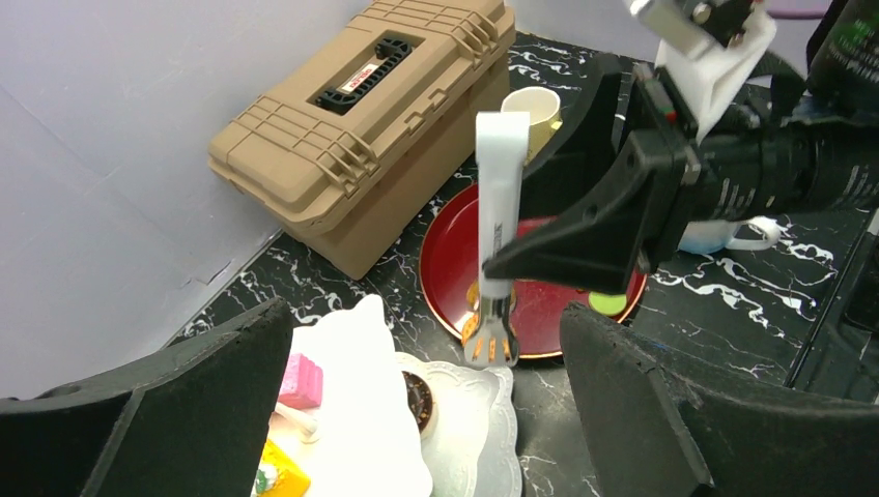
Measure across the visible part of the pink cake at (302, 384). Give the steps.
True size ≈ 3.2 cm
Opposite edges: (297, 408), (309, 359)
Size in pixels = √((309 − 297)² + (408 − 359)²) = 50 px
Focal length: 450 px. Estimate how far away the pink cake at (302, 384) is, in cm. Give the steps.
Distance from the camera = focal length × true size / size in pixels = 450 × 3.2 / 50 = 28.8 cm
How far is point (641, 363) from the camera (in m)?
0.092
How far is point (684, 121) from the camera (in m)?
0.193
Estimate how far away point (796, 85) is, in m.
0.207
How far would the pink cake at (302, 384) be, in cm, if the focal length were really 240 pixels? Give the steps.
Distance from the camera = focal length × true size / size in pixels = 240 × 3.2 / 50 = 15.4 cm
